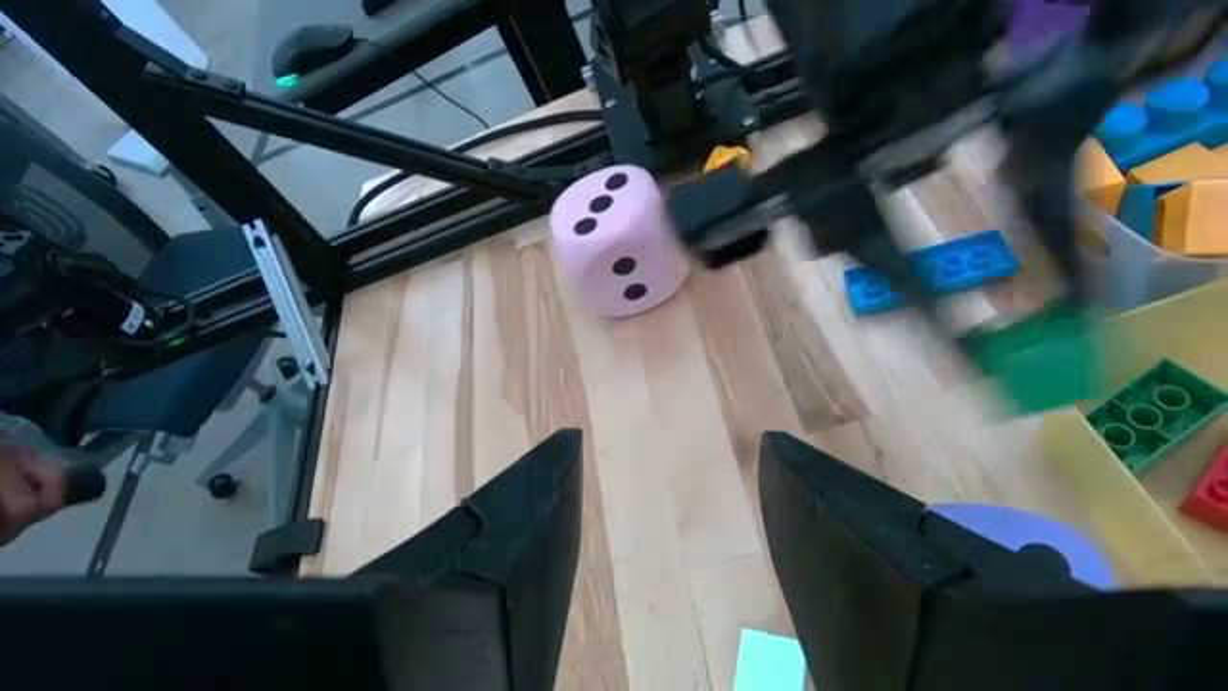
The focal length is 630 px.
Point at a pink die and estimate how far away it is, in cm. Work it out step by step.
Position in the image: (611, 231)
Endpoints: (591, 175), (640, 311)
Apparent size = √((640 - 591)² + (311 - 175)²) = 145 px
Actual size ≈ 10.2 cm
Depth = focal length · actual size / apparent size = 630 · 10.2 / 145 = 44.3 cm
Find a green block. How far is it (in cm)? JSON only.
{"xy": [1171, 402], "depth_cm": 30.0}
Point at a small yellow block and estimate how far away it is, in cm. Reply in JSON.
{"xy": [1182, 164], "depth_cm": 34.3}
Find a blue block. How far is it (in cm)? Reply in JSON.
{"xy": [973, 260], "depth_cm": 38.4}
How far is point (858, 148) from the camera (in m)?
0.22
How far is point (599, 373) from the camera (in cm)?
45.1
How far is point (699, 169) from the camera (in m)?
0.53
